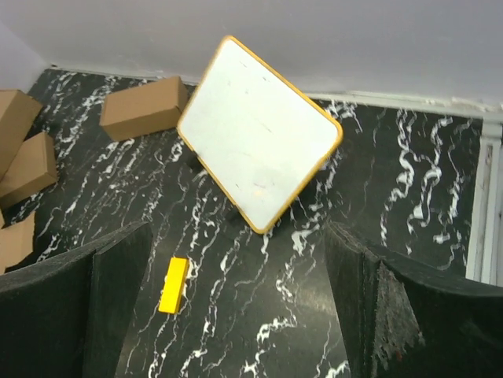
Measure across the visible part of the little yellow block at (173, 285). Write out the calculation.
Physical span ≈ 8.9 cm
Edges: (167, 313), (180, 257)
Apparent span = √((180 − 167)² + (313 − 257)²) = 57 px
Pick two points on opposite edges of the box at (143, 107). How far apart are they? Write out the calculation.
Physical span ≈ 10.8 cm
Edges: (138, 87), (150, 133)
Apparent span = √((150 − 138)² + (133 − 87)²) = 48 px
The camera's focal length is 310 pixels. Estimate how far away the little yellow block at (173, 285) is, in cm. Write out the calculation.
Distance from the camera = focal length × physical span ÷ apparent span = 310 × 8.9 ÷ 57 = 48.4 cm
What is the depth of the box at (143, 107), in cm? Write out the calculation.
Distance from the camera = focal length × physical span ÷ apparent span = 310 × 10.8 ÷ 48 = 69.8 cm
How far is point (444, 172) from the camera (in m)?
0.493
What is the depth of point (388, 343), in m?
0.084
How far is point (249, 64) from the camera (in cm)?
51.1
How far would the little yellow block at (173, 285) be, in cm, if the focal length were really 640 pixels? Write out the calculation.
Distance from the camera = focal length × physical span ÷ apparent span = 640 × 8.9 ÷ 57 = 99.9 cm
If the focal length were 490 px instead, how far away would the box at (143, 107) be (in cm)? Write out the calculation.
Distance from the camera = focal length × physical span ÷ apparent span = 490 × 10.8 ÷ 48 = 110.2 cm
